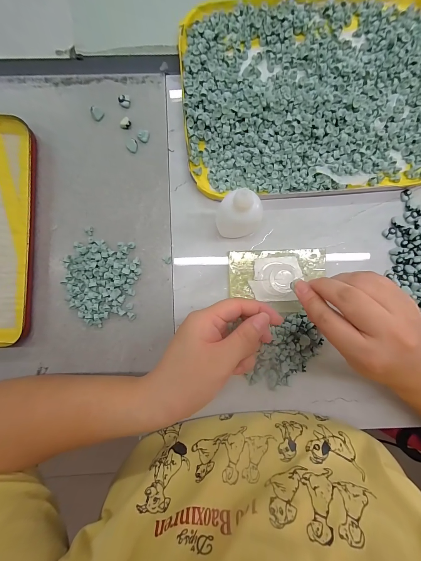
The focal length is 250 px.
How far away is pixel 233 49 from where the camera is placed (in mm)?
274

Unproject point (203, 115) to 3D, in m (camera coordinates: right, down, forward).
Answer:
(-0.006, -0.169, 0.263)

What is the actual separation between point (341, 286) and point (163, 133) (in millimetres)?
245

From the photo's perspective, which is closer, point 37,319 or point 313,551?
point 313,551

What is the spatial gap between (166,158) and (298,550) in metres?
0.362

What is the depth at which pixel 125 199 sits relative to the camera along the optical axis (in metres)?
0.278

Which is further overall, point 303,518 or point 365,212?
point 365,212

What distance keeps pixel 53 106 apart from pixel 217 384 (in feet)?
1.108

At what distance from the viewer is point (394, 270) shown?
0.263 meters

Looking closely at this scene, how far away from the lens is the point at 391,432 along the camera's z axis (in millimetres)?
555

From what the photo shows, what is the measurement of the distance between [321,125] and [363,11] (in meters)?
0.134

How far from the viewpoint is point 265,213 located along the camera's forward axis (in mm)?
273

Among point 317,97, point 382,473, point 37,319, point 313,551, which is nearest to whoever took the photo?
point 313,551

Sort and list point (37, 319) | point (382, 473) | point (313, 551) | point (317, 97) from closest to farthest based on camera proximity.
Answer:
point (313, 551)
point (382, 473)
point (317, 97)
point (37, 319)

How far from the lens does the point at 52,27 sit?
288 mm

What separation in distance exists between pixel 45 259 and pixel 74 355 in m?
0.113

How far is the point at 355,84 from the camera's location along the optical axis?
25.9 centimetres

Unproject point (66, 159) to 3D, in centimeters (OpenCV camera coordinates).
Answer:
(-16.0, -13.3, 28.7)

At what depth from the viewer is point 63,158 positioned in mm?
287

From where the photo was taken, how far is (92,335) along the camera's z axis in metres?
0.276

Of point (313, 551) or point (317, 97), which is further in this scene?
point (317, 97)

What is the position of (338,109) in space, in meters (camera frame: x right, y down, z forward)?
(0.131, -0.174, 0.254)

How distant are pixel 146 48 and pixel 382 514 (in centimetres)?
48.9
